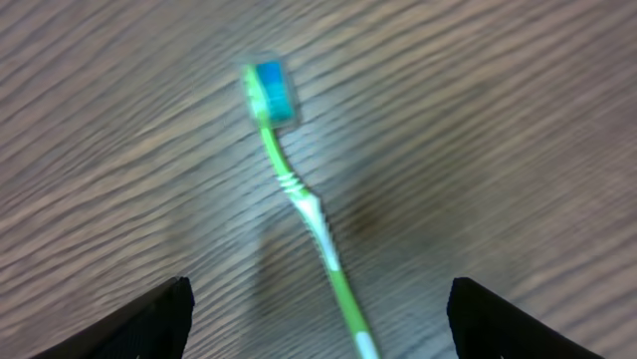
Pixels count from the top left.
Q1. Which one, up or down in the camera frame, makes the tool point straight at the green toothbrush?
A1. Up from the camera's view.

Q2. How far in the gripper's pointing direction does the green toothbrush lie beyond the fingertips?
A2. About 0.082 m along the axis.

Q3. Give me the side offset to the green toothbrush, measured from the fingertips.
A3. Should be 0.021 m left.

